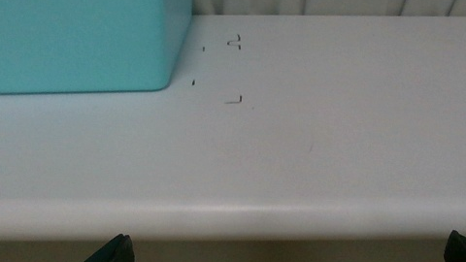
1. how much sideways and how much vertical for the gripper to target the turquoise rectangular plastic box at pixel column 55, row 15
A) right: 16.5 cm / up: 1.2 cm
B) left: 16.5 cm / up: 1.2 cm
B)
2. Along the approach axis only, how far from the fingertips to the turquoise rectangular plastic box at pixel column 55, row 15?
A) 13.5 cm
B) 25.1 cm
B)
